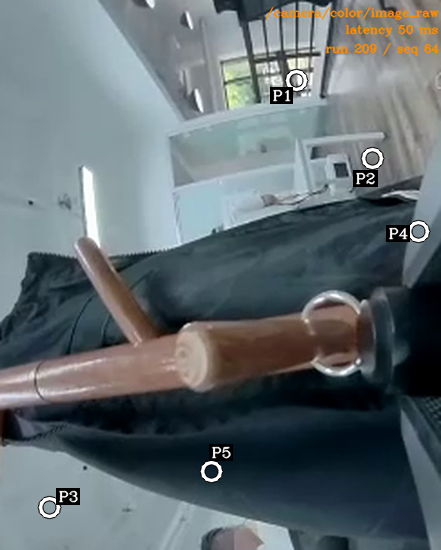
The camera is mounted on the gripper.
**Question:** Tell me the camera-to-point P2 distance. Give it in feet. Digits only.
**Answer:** 7.9

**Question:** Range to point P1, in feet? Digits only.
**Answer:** 12.4

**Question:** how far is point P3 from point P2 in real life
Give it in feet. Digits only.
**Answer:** 15.8

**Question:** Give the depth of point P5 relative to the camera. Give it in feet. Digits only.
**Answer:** 0.6

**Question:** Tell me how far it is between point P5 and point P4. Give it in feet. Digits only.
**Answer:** 0.7

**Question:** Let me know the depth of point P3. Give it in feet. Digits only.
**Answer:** 6.8

